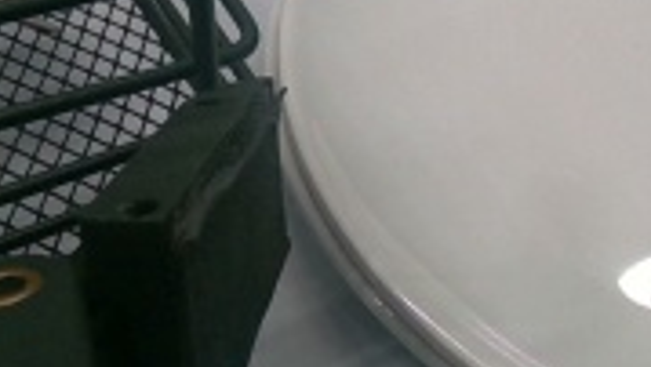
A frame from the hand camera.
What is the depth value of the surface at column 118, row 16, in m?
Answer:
0.20 m
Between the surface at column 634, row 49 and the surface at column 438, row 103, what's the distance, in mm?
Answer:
62 mm
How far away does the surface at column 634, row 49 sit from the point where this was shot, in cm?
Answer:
20 cm
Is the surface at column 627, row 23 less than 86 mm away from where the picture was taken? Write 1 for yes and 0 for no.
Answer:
0
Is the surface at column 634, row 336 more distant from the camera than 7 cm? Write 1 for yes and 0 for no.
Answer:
1
